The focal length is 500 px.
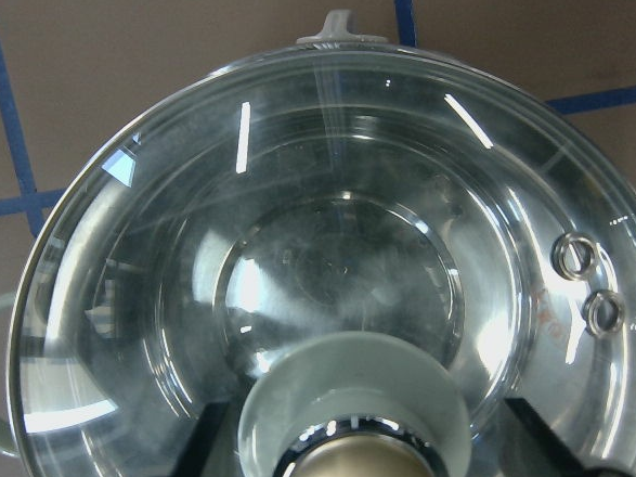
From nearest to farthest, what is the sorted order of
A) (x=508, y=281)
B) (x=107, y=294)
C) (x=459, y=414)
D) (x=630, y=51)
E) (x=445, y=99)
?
(x=459, y=414) < (x=445, y=99) < (x=107, y=294) < (x=508, y=281) < (x=630, y=51)

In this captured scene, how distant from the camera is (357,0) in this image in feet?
0.922

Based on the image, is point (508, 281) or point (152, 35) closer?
point (508, 281)

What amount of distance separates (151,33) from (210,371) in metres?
0.194

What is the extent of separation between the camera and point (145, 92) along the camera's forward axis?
294mm

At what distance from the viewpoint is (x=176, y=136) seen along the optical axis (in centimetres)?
17.5

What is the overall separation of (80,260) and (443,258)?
16.8 cm

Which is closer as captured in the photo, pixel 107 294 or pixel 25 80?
pixel 107 294

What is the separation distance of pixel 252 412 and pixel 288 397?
1.2 cm

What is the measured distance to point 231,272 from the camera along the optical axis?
25.9 centimetres

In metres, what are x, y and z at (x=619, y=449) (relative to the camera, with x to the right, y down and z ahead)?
(0.112, 0.079, 0.185)

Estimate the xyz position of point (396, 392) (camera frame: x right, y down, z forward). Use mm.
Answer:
(23, 45, 145)

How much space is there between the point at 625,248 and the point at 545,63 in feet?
0.509

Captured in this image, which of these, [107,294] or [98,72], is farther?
[98,72]

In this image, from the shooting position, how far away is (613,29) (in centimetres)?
27.8

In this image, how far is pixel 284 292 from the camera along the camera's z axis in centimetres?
26.5

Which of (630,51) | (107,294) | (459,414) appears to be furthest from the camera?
(630,51)

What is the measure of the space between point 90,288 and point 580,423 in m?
0.198

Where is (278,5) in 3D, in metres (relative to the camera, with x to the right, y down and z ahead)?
(-0.022, -0.133, 0.283)

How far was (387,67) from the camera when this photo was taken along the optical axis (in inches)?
6.52

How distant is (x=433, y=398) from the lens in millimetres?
147

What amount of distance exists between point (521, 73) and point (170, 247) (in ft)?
0.713

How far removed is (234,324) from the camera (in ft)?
0.879
